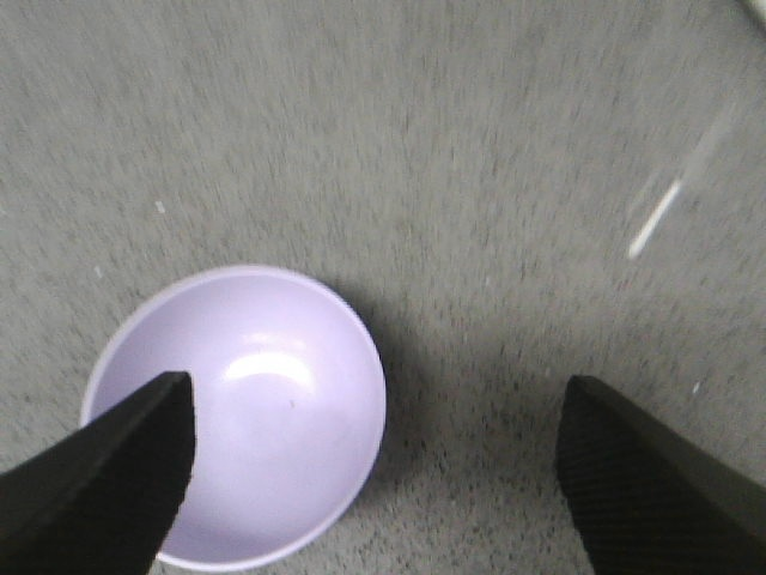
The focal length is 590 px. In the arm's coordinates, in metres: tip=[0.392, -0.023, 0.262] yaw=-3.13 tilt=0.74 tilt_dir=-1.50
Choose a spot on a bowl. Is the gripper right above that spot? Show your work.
Bowl: pixel (278, 353)
Spot straight below the gripper: (391, 466)
Error right in the image ≈ -0.060 m
Error up in the image ≈ 0.055 m
Image right, in the arm's axes = (cos(yaw), sin(yaw)) = (cos(-3.13), sin(-3.13)) = (-1.000, -0.012)
Image up, in the arm's axes = (-sin(yaw), cos(yaw)) = (0.012, -1.000)
Move = error right · image right + error up · image up = -0.060 · (-1.000, -0.012) + 0.055 · (0.012, -1.000) = (0.061, -0.054) m
New position = tip + move = (0.392, -0.023) + (0.061, -0.054) = (0.453, -0.077) m
Length of the move = √(0.061² + (-0.054)²) = 0.081 m
Lined up (within 0.02 m)? 0.081 ≥ 0.02, so no
